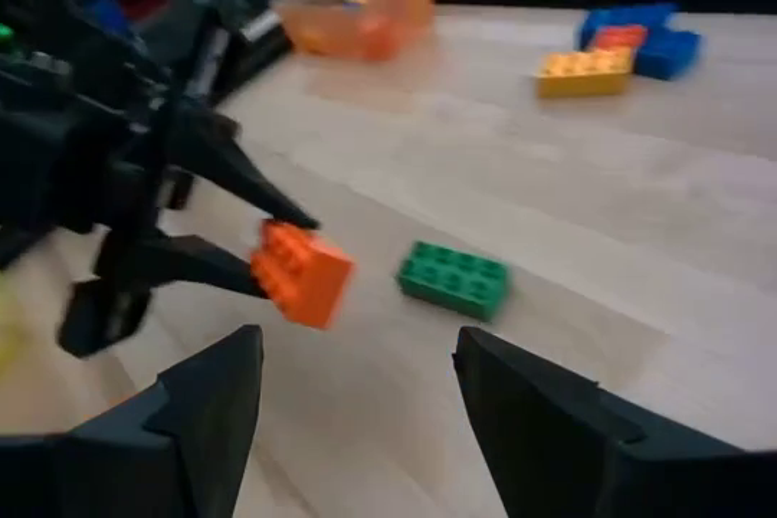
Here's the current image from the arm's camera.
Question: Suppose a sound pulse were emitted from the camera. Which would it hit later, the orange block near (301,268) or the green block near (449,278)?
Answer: the green block

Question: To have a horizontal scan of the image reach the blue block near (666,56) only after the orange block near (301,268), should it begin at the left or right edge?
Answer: left

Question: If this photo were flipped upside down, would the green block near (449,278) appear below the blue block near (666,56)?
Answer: no

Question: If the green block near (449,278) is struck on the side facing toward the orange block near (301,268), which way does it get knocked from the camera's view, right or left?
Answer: right

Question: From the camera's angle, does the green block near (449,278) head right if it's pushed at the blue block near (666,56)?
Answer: yes

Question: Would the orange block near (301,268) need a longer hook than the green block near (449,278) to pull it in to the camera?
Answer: no

